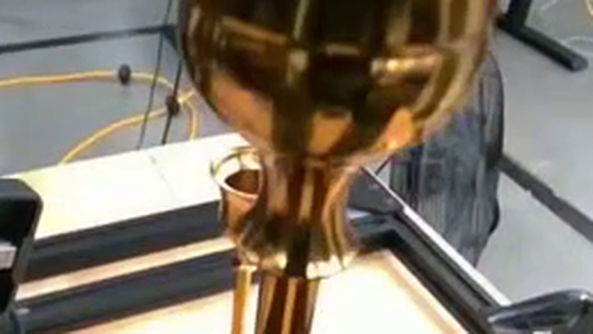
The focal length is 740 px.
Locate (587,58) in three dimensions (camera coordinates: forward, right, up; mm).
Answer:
(3133, 1123, 414)

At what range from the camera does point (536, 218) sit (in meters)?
2.17

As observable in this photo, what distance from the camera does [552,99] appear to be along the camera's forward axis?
2816 millimetres

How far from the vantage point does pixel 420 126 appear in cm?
7.9

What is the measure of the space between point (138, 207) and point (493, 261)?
5.174ft

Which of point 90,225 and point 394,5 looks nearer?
point 394,5

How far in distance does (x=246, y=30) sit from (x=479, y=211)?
175.2 cm

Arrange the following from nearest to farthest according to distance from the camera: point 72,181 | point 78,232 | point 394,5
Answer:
point 394,5
point 78,232
point 72,181

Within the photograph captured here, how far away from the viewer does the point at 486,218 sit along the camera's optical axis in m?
1.83

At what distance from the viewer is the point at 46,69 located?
255.3 cm

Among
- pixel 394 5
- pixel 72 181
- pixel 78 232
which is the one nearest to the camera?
pixel 394 5

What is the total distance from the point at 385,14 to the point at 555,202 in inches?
90.49

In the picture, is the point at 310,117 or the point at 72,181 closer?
the point at 310,117

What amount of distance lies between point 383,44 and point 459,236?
1.69 metres

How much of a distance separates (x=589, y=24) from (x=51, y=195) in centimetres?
327.7

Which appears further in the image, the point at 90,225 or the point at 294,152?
the point at 90,225

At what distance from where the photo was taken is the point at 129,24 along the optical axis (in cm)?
293.5

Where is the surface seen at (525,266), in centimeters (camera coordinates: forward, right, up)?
(198.5, 58.1, -26.2)

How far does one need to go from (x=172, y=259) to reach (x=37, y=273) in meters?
0.09

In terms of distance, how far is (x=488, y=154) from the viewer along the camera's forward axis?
1745mm

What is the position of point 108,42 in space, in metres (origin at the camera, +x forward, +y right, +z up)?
(2.787, -0.713, 0.468)

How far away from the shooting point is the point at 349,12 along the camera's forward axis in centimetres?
7.1

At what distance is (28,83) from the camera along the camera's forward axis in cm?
245.7
